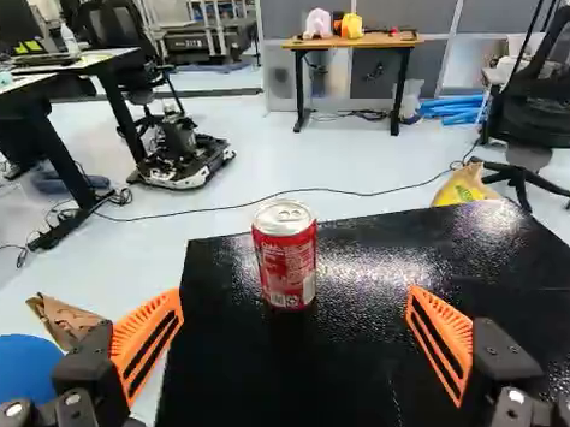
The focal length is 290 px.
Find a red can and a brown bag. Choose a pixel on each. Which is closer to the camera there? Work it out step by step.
Red can: pixel (284, 227), depth ≈ 24.2 cm
Brown bag: pixel (67, 321), depth ≈ 89.8 cm
Compare the depths: 24.2 < 89.8
Closer to the camera: red can
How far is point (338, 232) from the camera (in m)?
0.392
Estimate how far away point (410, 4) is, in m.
2.365
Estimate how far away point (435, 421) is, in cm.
21.9
